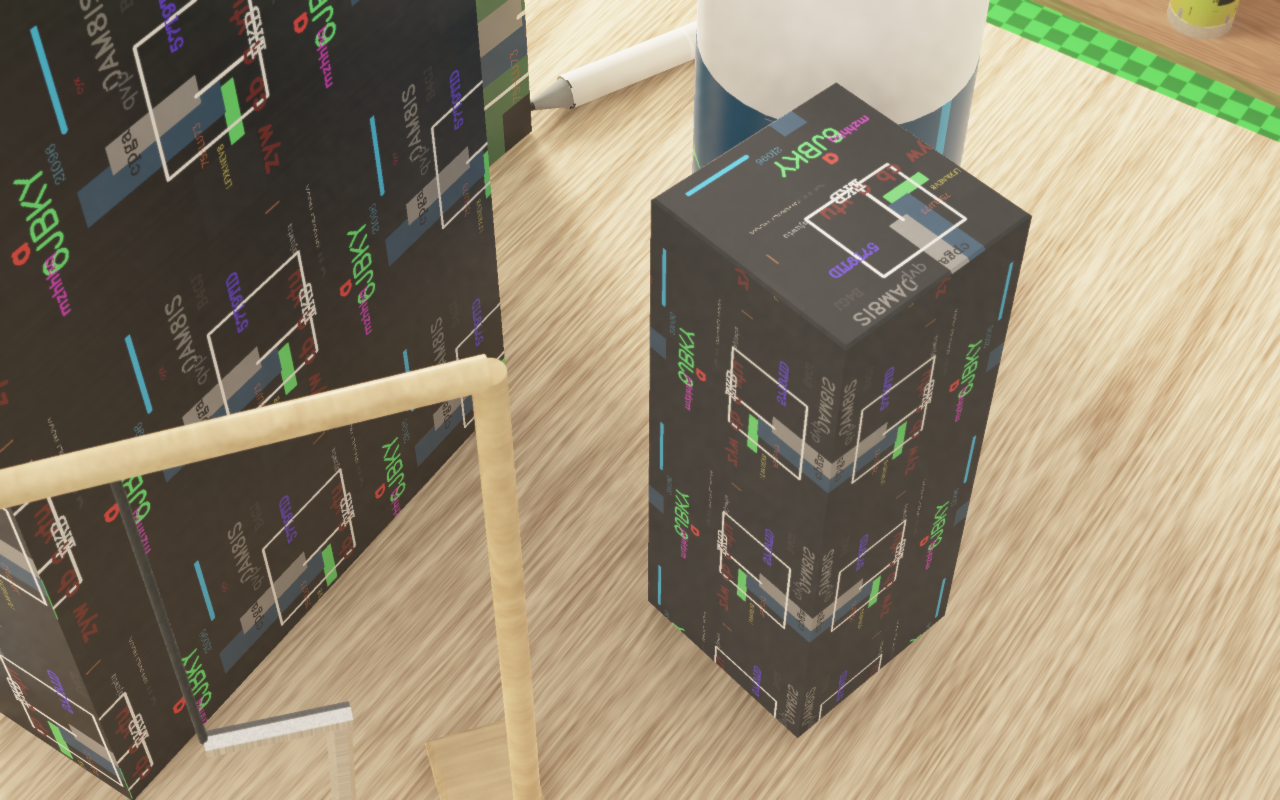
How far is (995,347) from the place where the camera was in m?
0.537

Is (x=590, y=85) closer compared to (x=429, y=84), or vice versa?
(x=429, y=84)

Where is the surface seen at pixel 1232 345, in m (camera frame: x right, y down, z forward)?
(0.222, -0.020, 0.723)

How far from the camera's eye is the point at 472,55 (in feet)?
1.903

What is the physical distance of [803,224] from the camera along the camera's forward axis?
498 mm

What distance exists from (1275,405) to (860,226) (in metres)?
0.275

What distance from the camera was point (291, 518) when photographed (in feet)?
1.996

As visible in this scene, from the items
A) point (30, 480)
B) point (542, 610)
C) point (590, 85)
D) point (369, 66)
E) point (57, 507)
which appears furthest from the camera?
point (590, 85)

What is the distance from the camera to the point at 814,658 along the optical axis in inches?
22.94

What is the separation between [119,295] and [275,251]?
2.41 inches

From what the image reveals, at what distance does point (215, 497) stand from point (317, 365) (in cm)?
5.0

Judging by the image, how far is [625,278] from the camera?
2.446ft

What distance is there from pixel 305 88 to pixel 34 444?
0.385 feet

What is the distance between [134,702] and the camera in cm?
57.5

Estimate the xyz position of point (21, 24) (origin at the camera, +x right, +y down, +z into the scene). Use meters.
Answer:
(-0.133, -0.081, 0.414)

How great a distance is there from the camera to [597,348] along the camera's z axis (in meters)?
0.722

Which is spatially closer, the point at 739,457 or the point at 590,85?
the point at 739,457
